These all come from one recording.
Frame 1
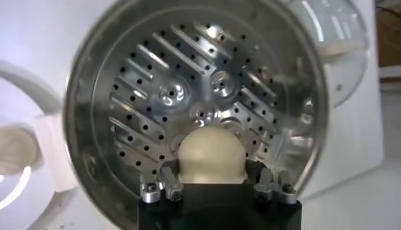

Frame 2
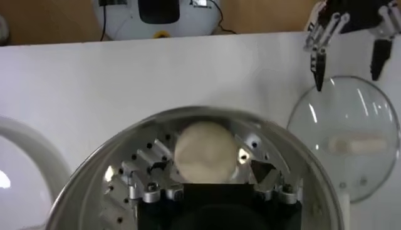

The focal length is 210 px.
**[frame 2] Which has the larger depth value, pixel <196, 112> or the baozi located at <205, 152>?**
baozi located at <205, 152>

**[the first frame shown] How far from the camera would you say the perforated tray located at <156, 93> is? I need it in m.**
0.264

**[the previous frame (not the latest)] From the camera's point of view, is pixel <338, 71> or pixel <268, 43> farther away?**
pixel <338, 71>

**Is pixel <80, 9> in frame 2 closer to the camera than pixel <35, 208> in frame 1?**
no

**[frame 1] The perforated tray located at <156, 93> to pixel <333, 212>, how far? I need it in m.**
0.490

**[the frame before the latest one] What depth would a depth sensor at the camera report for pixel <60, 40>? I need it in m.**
0.354

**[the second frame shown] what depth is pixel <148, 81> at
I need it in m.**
0.392

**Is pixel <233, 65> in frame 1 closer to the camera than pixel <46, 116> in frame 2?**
yes

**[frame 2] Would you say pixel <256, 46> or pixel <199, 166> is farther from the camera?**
pixel <256, 46>

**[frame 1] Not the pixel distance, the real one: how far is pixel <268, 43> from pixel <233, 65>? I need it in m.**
0.060

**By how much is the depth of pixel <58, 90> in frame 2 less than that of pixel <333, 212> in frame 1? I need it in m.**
0.108

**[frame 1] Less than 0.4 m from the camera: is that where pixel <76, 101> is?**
yes

